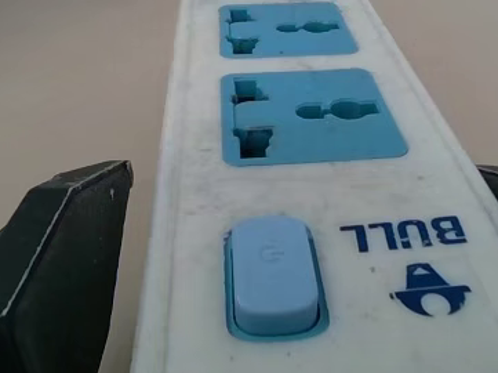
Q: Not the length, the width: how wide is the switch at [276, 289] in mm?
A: 11 millimeters
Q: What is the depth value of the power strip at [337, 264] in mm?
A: 76 millimeters
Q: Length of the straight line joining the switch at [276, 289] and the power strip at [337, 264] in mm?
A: 11 millimeters
